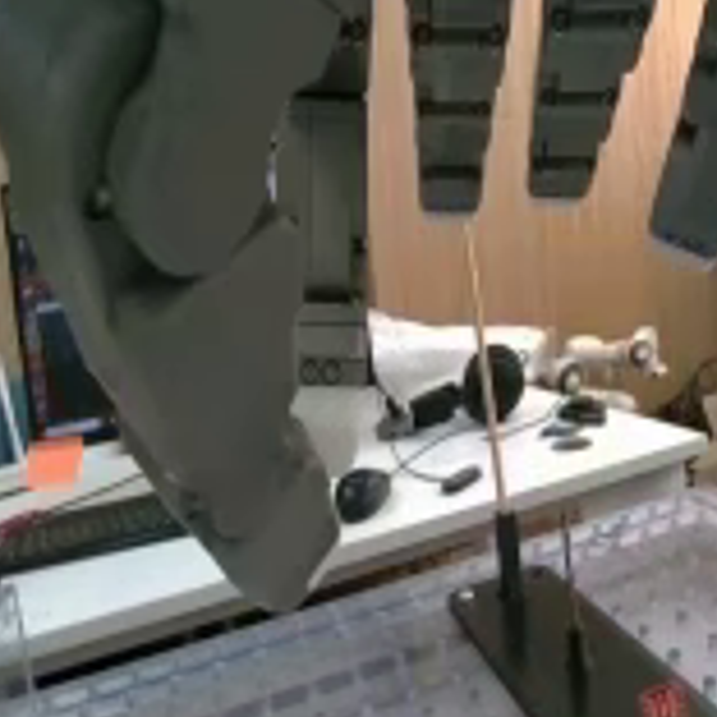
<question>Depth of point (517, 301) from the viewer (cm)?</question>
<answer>around 277.8 cm</answer>
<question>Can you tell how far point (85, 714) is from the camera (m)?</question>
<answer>around 0.355 m</answer>
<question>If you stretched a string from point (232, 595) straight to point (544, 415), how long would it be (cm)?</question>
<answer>around 59.7 cm</answer>
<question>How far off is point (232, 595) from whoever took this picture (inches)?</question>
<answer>around 26.4 in</answer>
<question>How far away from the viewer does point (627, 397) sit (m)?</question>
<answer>around 2.677 m</answer>
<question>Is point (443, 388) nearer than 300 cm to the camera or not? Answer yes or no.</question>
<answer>yes</answer>
